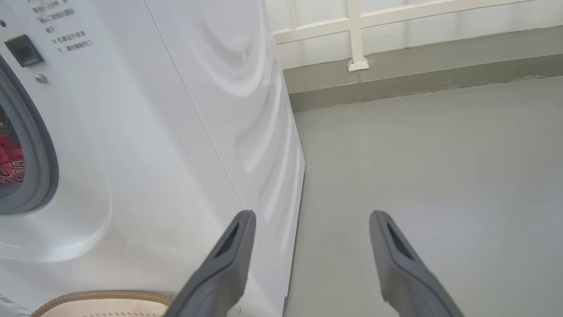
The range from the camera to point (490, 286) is 0.430 m.
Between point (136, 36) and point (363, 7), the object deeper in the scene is point (363, 7).
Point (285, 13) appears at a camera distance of 1.132 m.
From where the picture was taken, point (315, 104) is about 1.108 m away.
